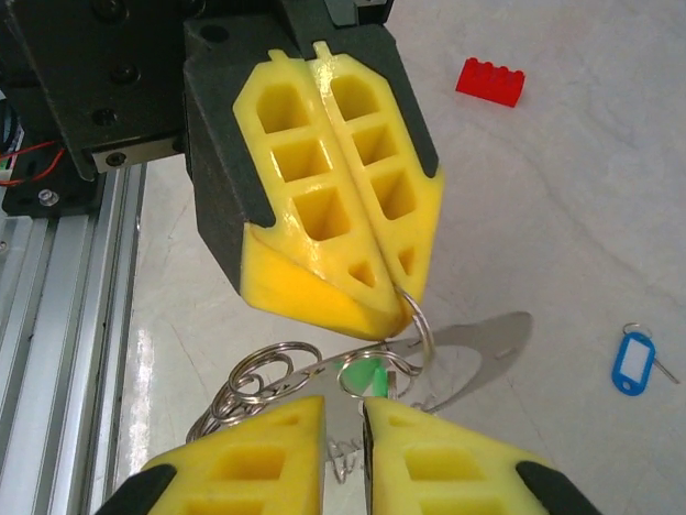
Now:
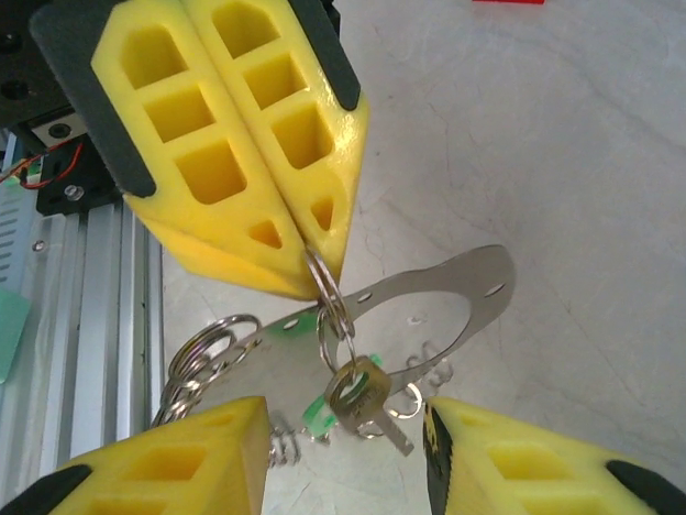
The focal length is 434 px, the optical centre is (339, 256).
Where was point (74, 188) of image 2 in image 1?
[49, 193]
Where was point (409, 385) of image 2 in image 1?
hidden
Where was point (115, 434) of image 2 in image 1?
[57, 459]
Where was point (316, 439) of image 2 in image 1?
hidden
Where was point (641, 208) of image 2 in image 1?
[577, 302]
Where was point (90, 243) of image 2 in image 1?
[56, 253]
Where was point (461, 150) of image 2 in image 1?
hidden
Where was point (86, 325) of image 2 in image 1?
[40, 338]
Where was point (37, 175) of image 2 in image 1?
[7, 172]
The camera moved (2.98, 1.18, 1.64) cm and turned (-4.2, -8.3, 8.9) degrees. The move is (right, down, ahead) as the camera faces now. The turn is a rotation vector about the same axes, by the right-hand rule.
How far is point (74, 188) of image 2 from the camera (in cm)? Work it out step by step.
Same point in image 1: (49, 193)
Lens distortion: small
Without the rotation = (49, 193) rotated by (4.2, 8.3, -8.9) degrees = (122, 205)
Parallax in x = 122 - 74 = 48 px
Pixels from centre = 122 - 339 = -217 px
Depth = (focal length * move right - pixels from centre * move ahead) / parallax = (434 * 2.98 - (-217) * 1.64) / 48 = (1293.32 - (-355.88)) / 48 = 1649.2 / 48 = 34.4 cm
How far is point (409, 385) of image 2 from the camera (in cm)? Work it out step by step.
Same point in image 1: hidden, so can't triangulate
Depth ~ 25.2 cm
